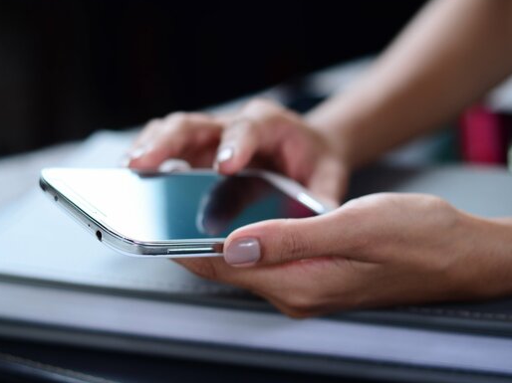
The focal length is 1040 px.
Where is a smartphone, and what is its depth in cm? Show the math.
Pixel: (173, 206)
Edges: (42, 188), (327, 208)
Size in the image = √((327 - 42)² + (208 - 188)²) = 286 px
True size ≈ 13.8 cm
Depth = focal length · true size / size in the image = 1040 · 13.8 / 286 = 50.2 cm
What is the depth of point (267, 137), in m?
0.63
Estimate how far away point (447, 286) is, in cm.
46.9
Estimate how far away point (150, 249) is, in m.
0.44
